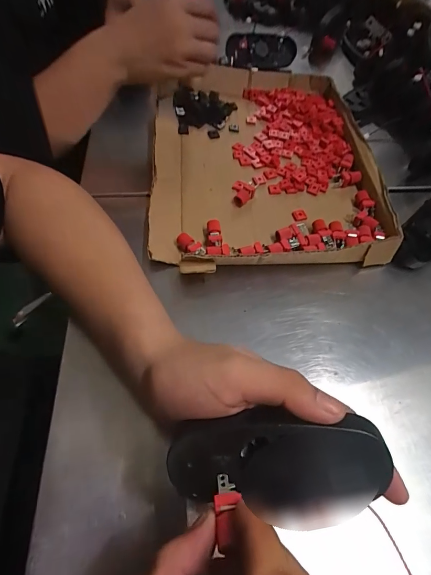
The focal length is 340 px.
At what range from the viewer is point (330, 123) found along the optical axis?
466 millimetres

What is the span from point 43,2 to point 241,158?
0.510 meters

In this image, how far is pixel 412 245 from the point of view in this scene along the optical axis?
14.40 inches

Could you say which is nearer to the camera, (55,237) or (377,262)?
(55,237)

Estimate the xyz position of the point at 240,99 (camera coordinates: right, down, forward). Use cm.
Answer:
(3.9, -28.6, 51.3)

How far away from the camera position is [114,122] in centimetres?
64.1

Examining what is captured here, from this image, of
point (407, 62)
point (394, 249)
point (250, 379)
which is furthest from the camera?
point (407, 62)

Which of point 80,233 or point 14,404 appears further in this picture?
point 14,404

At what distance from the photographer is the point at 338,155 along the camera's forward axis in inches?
16.98

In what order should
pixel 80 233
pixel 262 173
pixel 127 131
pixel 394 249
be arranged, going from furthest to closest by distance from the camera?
pixel 127 131 → pixel 262 173 → pixel 394 249 → pixel 80 233

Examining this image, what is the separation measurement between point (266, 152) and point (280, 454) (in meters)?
0.364

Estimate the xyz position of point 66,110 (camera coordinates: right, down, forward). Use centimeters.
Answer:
(-19.2, -22.7, 43.3)

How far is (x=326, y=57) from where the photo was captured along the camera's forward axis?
656 millimetres

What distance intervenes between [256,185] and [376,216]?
138mm

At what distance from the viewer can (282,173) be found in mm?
416

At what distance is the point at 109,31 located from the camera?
1.197 ft

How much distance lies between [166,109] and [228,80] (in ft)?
0.366

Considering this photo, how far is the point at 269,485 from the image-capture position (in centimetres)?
18.0

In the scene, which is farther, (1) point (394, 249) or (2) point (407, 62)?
(2) point (407, 62)

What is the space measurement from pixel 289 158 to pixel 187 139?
136 millimetres

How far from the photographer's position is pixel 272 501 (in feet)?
0.591

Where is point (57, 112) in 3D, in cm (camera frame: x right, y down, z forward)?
(-20.3, -22.5, 43.2)

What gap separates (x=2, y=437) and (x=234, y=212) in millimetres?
492
